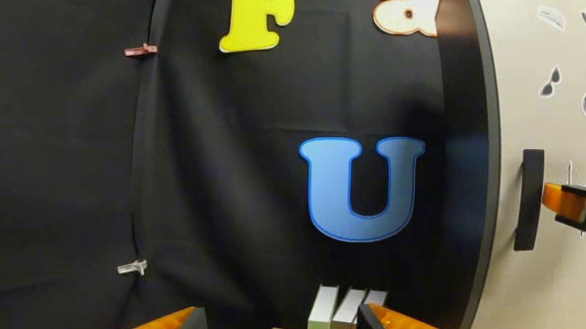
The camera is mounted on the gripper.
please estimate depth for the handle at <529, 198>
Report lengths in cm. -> 30.1 cm.
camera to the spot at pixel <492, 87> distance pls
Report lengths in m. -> 0.347 m.
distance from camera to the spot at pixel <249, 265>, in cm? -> 86.8 cm.
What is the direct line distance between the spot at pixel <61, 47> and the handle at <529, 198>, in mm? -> 900 mm.
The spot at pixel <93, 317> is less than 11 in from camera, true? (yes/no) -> No.
